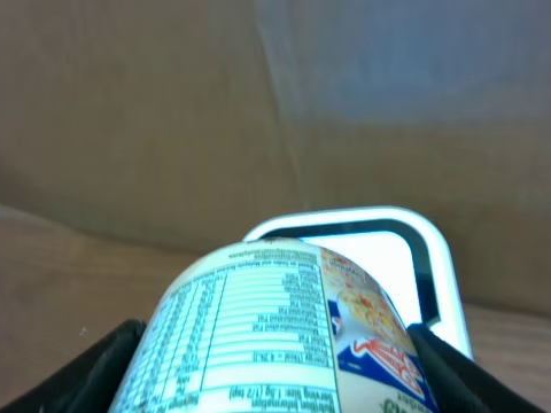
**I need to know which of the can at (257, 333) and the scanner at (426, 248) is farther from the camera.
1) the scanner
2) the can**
1)

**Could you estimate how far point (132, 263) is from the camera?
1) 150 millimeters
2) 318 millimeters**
2)

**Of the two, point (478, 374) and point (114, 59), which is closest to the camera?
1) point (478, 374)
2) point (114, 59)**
1)

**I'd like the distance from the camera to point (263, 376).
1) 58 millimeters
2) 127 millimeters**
1)

